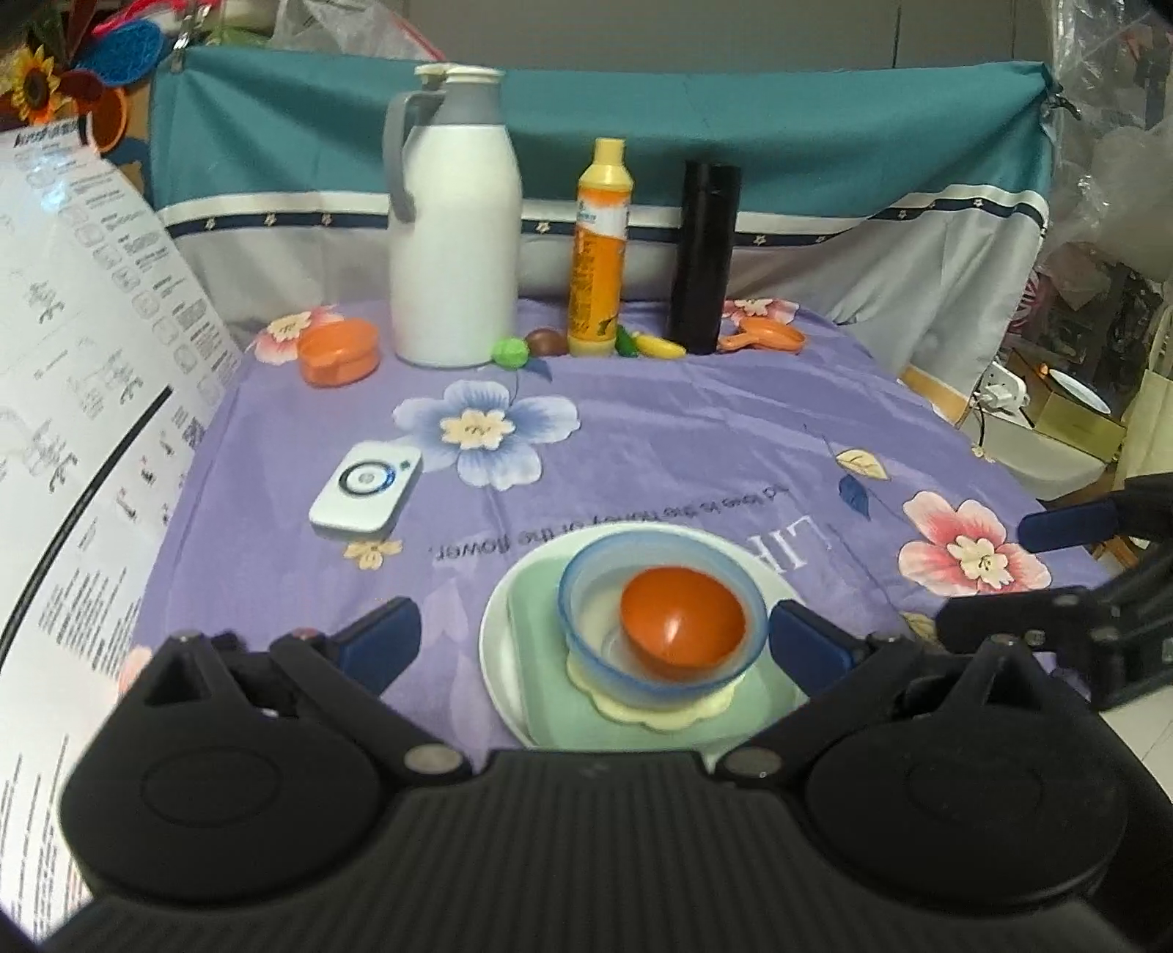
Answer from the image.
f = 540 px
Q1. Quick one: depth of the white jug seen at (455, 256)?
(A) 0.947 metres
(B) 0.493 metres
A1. (B) 0.493 metres

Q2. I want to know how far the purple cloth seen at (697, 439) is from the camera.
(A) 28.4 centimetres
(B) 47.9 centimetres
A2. (B) 47.9 centimetres

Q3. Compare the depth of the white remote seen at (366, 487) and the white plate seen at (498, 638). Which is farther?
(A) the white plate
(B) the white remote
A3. (B) the white remote

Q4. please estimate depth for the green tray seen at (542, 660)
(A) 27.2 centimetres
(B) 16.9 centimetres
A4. (A) 27.2 centimetres

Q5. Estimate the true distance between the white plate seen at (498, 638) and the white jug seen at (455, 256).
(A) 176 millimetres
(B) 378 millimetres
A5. (B) 378 millimetres

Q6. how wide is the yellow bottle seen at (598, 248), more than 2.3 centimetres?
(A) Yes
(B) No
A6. (A) Yes

